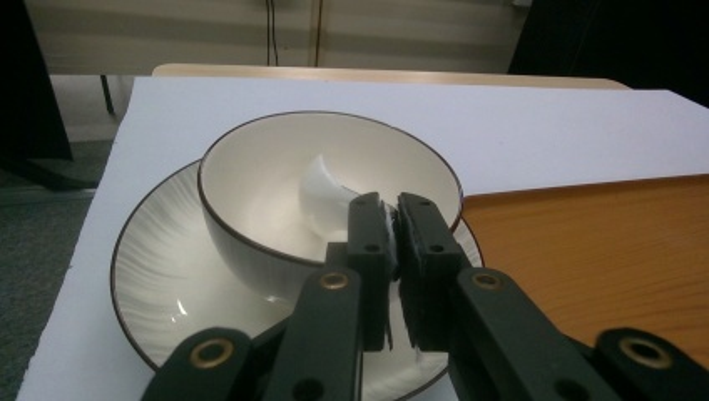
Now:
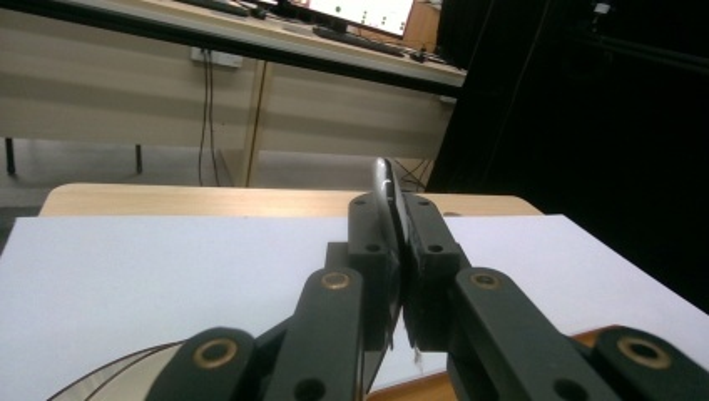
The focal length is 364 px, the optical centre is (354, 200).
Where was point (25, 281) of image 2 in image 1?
[153, 116]
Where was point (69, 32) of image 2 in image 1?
out of view
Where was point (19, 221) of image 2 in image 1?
[137, 80]
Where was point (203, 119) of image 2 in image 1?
[267, 45]
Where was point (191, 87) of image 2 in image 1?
[253, 11]
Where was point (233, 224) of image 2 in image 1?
[316, 86]
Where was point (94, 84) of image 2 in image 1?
[166, 15]
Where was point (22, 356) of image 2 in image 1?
[163, 160]
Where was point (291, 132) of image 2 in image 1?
[353, 53]
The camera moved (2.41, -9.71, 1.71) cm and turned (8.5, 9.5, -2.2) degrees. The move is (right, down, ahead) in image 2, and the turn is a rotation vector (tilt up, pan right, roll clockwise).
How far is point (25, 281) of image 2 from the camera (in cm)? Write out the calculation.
Same point in image 1: (153, 116)
Lens distortion: small
With the camera's turn undone = (153, 116) rotated by (-8.5, -9.5, 2.2) degrees = (75, 156)
Shift in y = 156 - 281 = -125 px
Pixels from centre = 156 - 200 = -44 px
Depth = (focal length * move down - pixels from centre * move ahead) / shift = (364 * (-9.71) - (-44) * 1.71) / (-125) = (-3534.44 - (-75.24)) / (-125) = -3459.2 / (-125) = 27.7 cm
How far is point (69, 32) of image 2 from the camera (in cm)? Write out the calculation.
Same point in image 1: out of view, so can't triangulate
Estimated depth ≈ 101.9 cm
